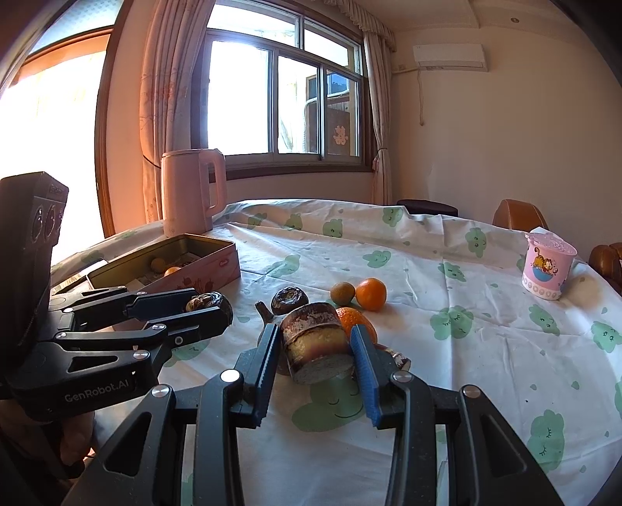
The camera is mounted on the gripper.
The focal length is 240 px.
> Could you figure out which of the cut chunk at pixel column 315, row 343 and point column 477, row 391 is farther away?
cut chunk at pixel column 315, row 343
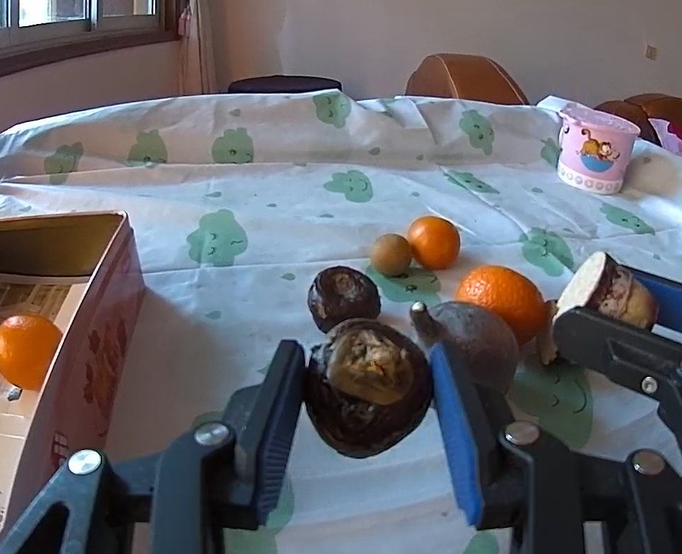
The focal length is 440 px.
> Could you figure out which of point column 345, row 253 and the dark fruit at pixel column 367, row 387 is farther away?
point column 345, row 253
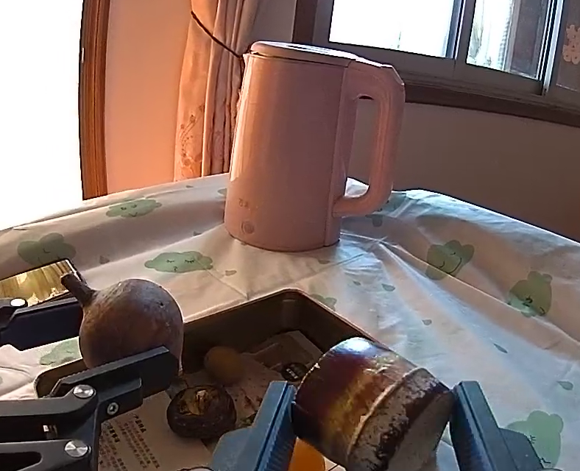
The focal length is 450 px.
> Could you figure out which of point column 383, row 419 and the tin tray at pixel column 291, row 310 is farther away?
tin tray at pixel column 291, row 310
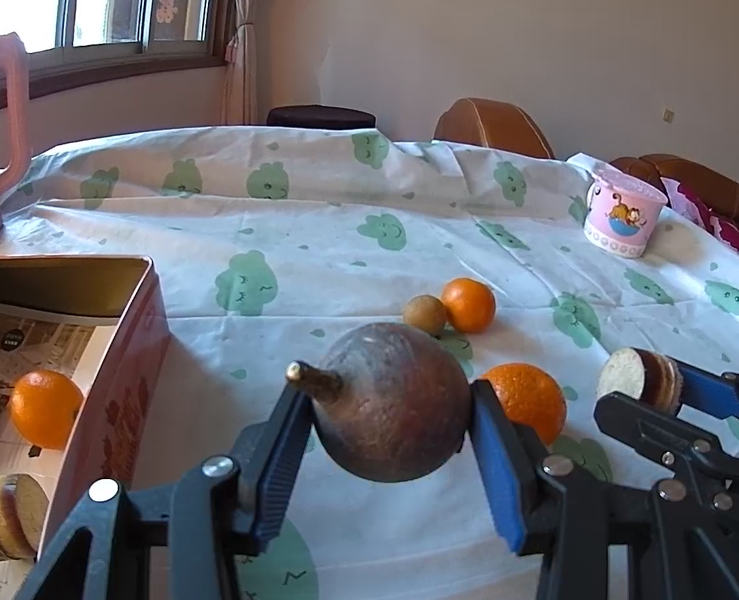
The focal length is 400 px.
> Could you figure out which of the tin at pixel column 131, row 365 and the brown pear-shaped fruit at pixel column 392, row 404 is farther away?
tin
